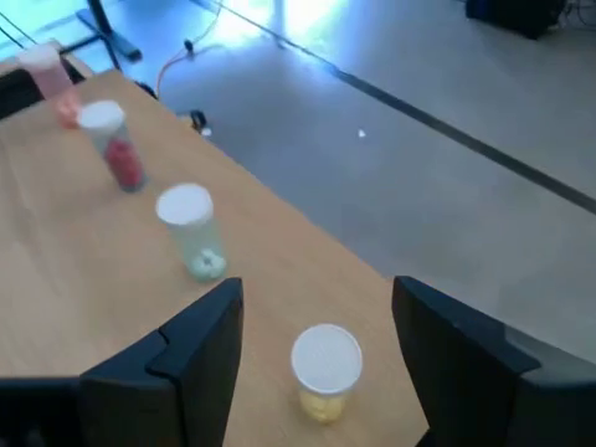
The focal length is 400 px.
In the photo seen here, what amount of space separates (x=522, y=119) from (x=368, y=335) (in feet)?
6.308

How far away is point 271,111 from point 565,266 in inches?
52.49

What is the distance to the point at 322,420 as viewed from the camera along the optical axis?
7.49 inches

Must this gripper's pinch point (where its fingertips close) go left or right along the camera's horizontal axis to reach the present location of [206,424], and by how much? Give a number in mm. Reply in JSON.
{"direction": "left", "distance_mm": 24}

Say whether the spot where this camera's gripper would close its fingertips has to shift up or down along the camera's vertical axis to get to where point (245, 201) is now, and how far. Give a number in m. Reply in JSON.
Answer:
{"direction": "up", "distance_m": 0.033}

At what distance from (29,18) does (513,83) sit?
289.1 cm

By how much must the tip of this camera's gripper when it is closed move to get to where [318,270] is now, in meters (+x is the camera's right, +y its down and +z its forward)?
(0.005, 0.009, 0.133)

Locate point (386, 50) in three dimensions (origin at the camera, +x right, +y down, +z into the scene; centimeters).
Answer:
(47.5, -93.2, 217.3)

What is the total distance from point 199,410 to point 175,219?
0.439 feet

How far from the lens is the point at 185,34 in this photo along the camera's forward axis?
232.7 centimetres

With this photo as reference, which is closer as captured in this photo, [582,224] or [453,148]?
[582,224]

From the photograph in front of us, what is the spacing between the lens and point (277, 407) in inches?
7.71

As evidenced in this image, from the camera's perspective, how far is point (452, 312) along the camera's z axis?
0.083 metres

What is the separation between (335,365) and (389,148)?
1663 millimetres

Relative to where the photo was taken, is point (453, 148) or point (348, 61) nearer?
point (453, 148)

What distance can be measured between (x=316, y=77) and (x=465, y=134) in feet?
2.548

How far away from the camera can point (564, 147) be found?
1.694 meters

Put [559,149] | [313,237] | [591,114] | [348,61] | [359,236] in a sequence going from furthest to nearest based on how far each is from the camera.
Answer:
[348,61]
[591,114]
[559,149]
[359,236]
[313,237]

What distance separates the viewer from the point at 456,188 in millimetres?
1579

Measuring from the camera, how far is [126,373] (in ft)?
0.190

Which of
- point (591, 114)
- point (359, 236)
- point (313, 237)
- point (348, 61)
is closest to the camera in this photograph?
point (313, 237)

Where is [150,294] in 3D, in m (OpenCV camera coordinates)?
(-0.087, 0.042, 0.234)

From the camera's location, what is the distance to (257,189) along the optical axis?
0.927 feet

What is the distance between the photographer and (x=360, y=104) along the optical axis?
190.0 cm

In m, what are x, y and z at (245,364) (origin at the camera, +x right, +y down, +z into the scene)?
(-0.028, 0.073, 0.209)

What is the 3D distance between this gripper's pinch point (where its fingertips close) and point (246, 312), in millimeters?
127

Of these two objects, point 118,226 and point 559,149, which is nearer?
point 118,226
